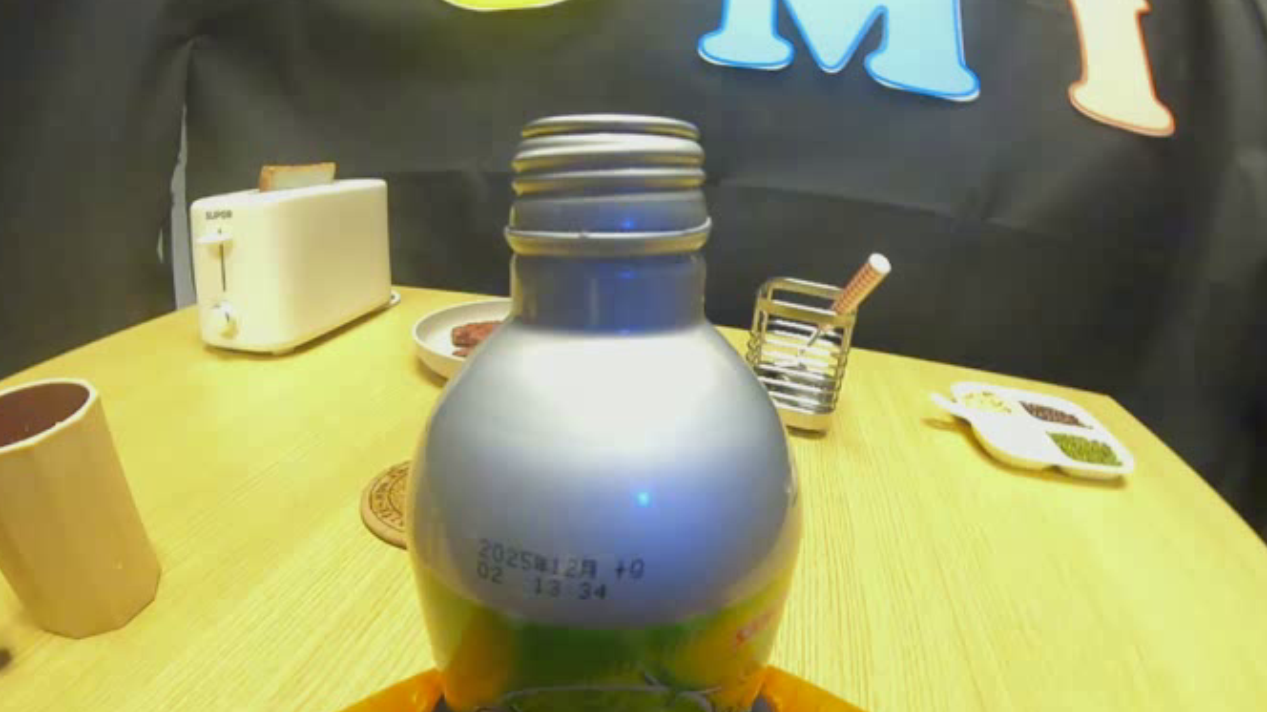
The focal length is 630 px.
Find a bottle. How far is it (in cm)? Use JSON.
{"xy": [603, 516], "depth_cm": 7.8}
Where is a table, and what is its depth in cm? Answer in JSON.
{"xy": [1042, 611], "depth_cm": 23.5}
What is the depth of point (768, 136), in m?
0.625
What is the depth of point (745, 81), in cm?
60.3
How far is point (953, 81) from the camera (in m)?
0.520
